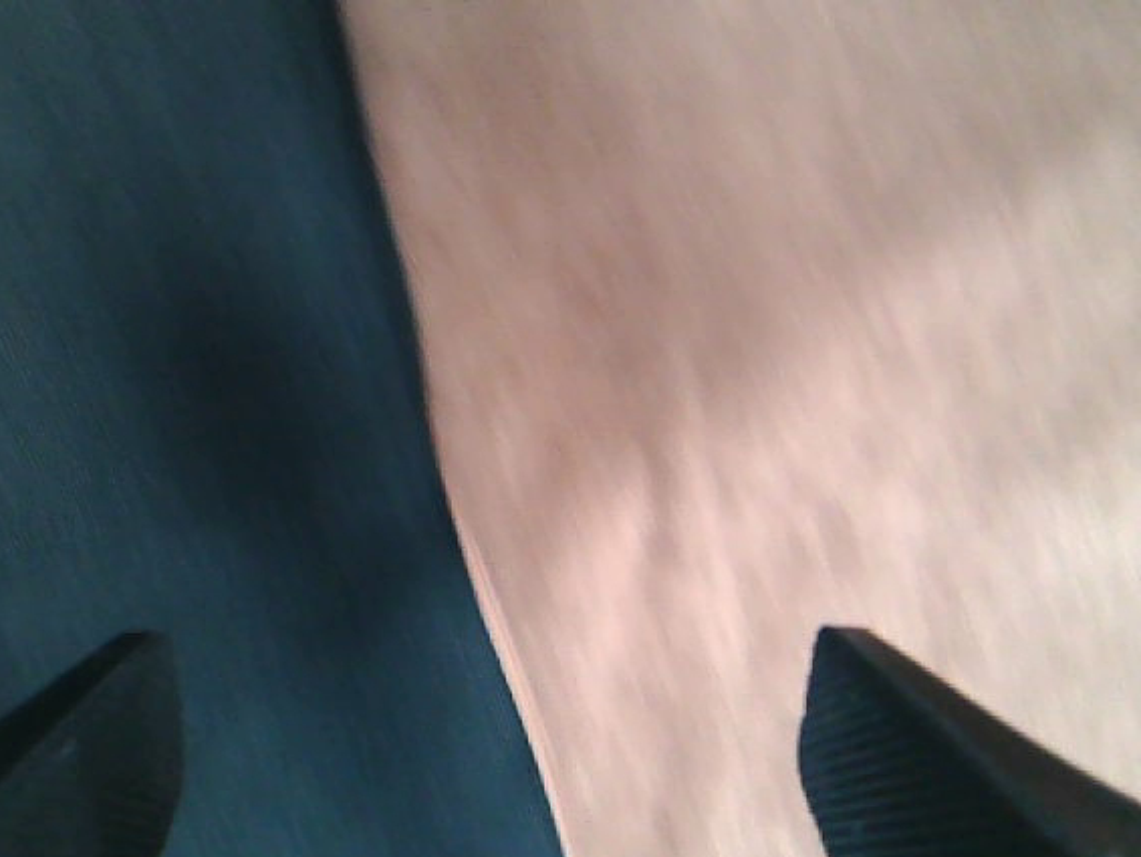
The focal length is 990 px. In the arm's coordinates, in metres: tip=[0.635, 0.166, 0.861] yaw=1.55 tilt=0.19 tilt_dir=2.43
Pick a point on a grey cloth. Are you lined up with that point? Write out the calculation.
Grey cloth: at (136, 382)
Spot straight below the gripper: (420, 464)
Gap right in the image ~ -0.064 m
Gap up in the image ~ 0.020 m
Image right, in the arm's axes = (cos(yaw), sin(yaw)) = (cos(1.55), sin(1.55)) = (0.021, 1.000)
Image up, in the arm's axes = (-sin(yaw), cos(yaw)) = (-1.000, 0.021)
Move = gap right * image right + gap up * image up = -0.064 * (0.021, 1.000) + 0.020 * (-1.000, 0.021) = (-0.021, -0.064) m
Target = tip + move = (0.635, 0.166) + (-0.021, -0.064) = (0.614, 0.102) m
Distance to move = sqrt((-0.021)**2 + (-0.064)**2) = 0.067 m
Lined up (within 0.02 m)? 0.067 >= 0.02, so no
